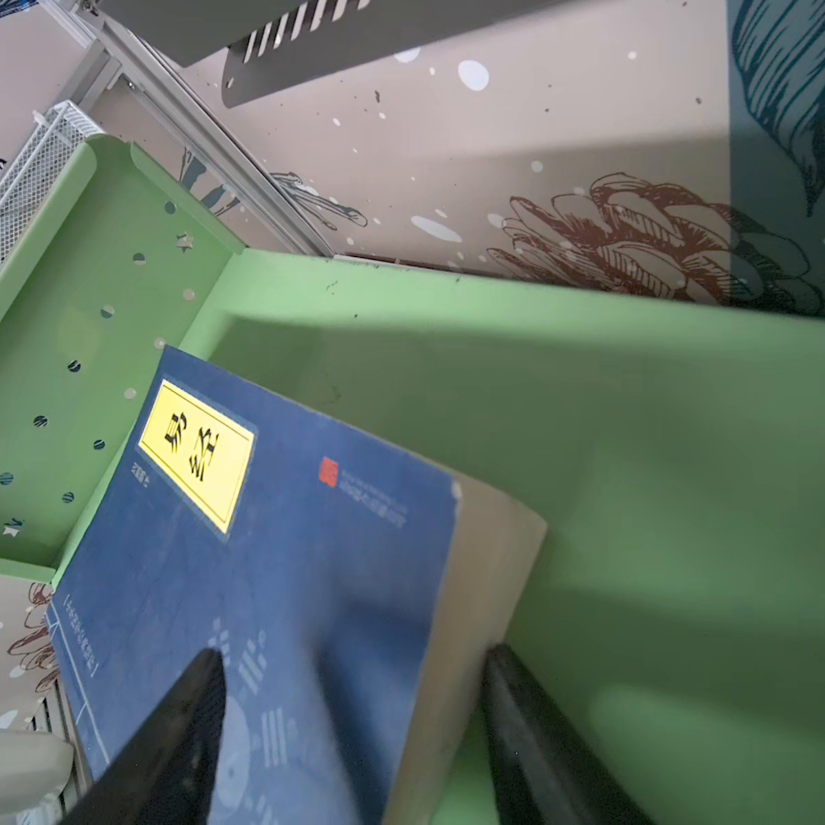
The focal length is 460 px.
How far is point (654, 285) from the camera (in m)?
0.404
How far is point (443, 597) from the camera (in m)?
0.083
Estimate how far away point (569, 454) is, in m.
0.109
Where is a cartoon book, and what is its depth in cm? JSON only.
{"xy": [282, 542], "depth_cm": 11.7}
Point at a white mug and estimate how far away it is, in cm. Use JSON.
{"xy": [11, 768], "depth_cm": 54.3}
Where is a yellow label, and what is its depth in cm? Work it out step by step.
Position in the image: (199, 445)
Edge pixels: (177, 485), (220, 413)
Apparent size = √((220 - 177)² + (485 - 413)²) = 84 px
Real size ≈ 3.0 cm
Depth = focal length · real size / apparent size = 460 · 3.0 / 84 = 16.4 cm
